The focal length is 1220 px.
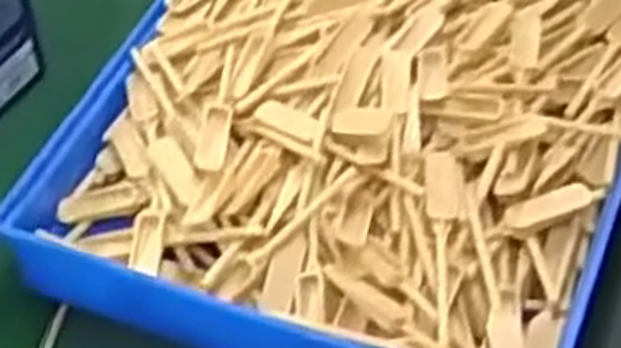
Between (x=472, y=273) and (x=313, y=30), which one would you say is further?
(x=313, y=30)

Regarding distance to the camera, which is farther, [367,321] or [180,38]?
[180,38]

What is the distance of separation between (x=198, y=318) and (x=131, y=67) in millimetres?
143

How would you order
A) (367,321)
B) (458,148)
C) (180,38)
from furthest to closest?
(180,38)
(458,148)
(367,321)

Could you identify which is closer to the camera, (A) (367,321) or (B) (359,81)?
(A) (367,321)

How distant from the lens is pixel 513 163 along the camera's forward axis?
508 millimetres

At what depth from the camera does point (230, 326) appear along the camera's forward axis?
464 mm

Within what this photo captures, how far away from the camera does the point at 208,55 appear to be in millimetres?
558

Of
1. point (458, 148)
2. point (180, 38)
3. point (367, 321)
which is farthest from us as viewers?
point (180, 38)

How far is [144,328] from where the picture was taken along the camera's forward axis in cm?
50.0

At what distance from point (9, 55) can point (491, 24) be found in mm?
233

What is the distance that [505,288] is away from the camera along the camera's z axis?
478 mm

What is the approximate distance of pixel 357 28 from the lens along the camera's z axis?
21.66 inches

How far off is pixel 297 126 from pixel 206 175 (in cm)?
4.6

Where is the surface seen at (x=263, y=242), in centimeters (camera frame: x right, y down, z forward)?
(-1.9, 2.7, 49.0)

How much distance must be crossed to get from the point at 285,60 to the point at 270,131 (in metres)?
0.043

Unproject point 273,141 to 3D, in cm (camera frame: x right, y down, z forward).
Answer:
(-1.6, -1.4, 51.8)

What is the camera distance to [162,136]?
1.750ft

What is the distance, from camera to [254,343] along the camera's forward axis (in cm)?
46.7

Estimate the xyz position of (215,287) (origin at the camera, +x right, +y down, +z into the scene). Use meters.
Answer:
(-0.038, 0.045, 0.486)

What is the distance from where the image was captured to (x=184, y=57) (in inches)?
22.08

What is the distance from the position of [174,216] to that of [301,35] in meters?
0.109

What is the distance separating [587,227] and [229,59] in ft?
0.572
